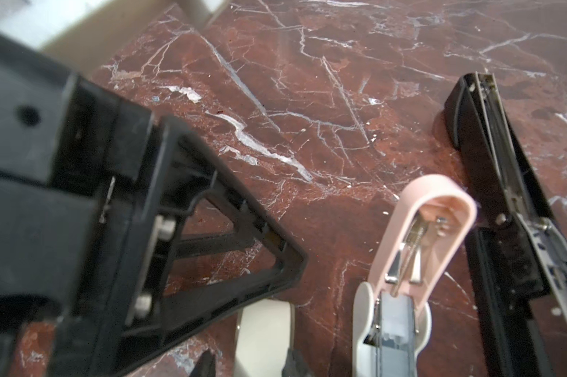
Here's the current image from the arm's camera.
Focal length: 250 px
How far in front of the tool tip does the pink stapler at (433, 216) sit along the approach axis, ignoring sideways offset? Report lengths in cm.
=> 2.5
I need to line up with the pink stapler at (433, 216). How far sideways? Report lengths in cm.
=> right by 7.5
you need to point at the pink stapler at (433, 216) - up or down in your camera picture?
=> up
